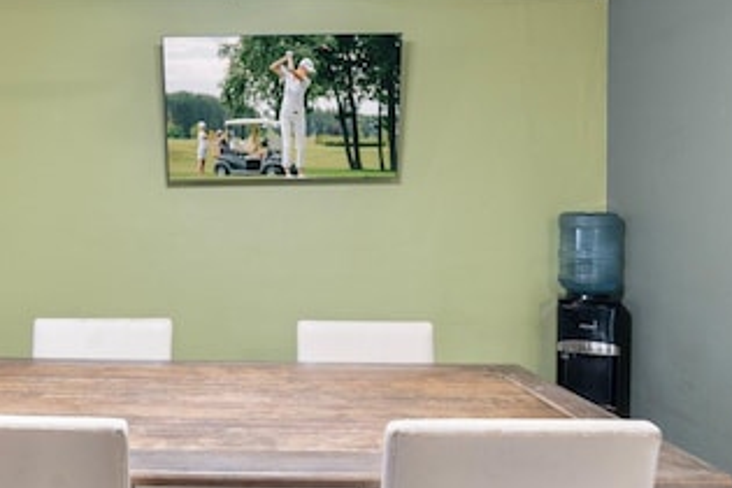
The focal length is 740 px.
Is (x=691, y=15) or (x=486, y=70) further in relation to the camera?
(x=486, y=70)

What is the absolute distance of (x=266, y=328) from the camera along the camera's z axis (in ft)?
13.0

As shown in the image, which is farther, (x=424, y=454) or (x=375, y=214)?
(x=375, y=214)

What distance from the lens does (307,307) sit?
400 cm

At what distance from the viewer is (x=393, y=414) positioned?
1.82m

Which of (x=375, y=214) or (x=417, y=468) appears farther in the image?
(x=375, y=214)

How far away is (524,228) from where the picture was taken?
4172 millimetres

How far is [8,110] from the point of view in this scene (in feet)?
12.2

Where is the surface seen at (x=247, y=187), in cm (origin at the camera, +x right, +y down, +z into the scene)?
(-65, -31, 391)

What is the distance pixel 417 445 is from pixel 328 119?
2814mm

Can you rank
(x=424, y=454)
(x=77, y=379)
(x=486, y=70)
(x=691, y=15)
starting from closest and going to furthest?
(x=424, y=454) → (x=77, y=379) → (x=691, y=15) → (x=486, y=70)

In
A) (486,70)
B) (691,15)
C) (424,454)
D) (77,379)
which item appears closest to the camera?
(424,454)

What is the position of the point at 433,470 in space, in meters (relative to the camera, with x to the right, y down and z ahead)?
(0.11, 0.38, 1.28)

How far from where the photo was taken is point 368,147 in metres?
3.93

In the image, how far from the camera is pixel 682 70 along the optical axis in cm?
355

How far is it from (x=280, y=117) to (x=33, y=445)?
2.86 m

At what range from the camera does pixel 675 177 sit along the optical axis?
11.8 feet

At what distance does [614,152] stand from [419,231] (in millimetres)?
1092

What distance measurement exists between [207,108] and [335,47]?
0.73 m

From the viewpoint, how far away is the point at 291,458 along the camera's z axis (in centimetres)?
144

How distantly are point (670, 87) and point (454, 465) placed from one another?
9.40 feet

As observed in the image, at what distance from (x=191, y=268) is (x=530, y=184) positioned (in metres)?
1.88

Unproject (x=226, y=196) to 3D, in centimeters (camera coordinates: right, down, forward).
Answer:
(-76, -26, 390)
